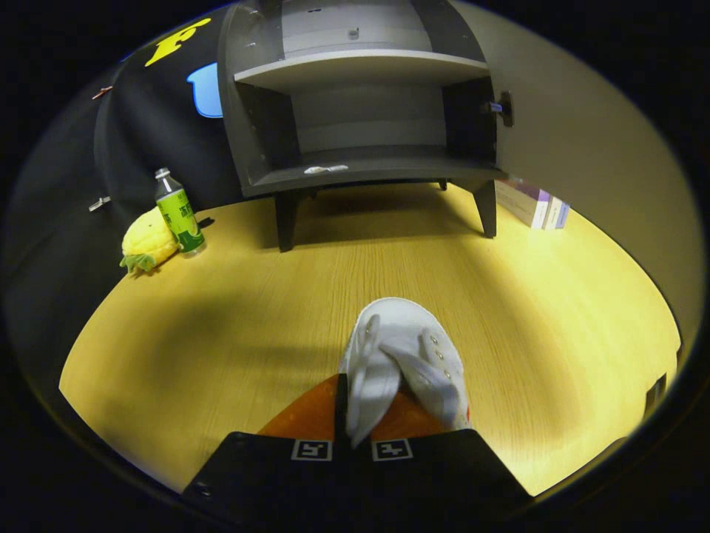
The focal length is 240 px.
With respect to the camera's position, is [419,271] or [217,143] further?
[217,143]

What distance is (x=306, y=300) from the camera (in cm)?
27.5

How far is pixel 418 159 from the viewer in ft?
1.00

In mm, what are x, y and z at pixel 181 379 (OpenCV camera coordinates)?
(-195, 142, 191)

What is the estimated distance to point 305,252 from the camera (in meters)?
0.35

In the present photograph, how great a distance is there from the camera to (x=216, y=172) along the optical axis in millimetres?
574

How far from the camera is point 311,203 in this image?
1.663 feet

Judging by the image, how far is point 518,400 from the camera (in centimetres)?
14.3

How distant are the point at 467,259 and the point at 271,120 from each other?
15.80 inches

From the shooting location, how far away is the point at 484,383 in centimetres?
16.5

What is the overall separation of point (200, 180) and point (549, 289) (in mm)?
857

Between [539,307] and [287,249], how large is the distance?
14.11 inches

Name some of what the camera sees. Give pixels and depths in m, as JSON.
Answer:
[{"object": "open shoe cabinet", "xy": [359, 118], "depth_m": 0.439}, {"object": "bottle", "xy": [179, 212], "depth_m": 0.352}, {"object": "wooden floor", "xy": [290, 296], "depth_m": 0.283}]

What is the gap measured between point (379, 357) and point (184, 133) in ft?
2.64

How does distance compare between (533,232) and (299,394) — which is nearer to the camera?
(299,394)

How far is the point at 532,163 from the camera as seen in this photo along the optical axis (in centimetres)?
19.0

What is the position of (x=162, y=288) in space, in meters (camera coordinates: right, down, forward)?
(-0.345, 0.040, 0.332)

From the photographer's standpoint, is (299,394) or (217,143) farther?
(217,143)
